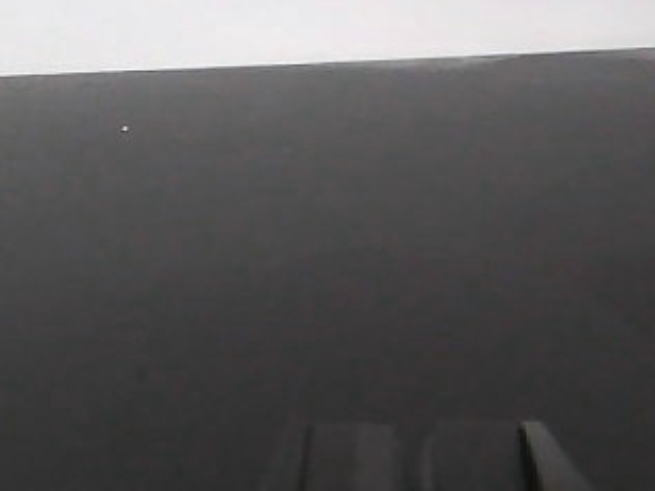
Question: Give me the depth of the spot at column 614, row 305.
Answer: Its depth is about 47.0 cm.

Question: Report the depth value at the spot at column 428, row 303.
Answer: 48.2 cm or so.

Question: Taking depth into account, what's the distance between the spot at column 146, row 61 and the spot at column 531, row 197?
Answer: Around 37.4 cm.

